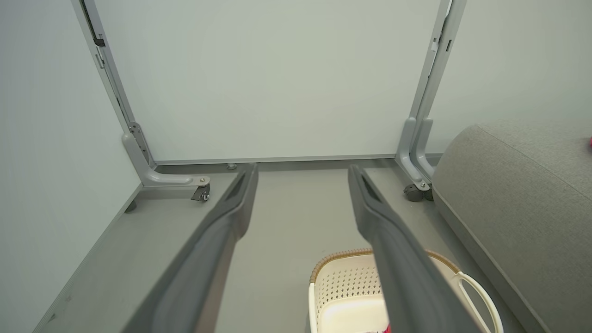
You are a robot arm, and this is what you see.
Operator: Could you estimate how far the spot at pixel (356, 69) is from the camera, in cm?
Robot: Maybe 72.0 centimetres.
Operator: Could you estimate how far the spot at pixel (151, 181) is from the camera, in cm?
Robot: Maybe 72.6 centimetres.
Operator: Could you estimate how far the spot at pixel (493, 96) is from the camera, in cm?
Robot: Maybe 80.9 centimetres.
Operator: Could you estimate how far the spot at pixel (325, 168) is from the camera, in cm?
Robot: Maybe 95.8 centimetres.
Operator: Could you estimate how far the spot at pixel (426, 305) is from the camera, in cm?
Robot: Maybe 5.4 centimetres.
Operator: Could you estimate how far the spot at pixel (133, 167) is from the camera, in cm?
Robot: Maybe 69.2 centimetres.
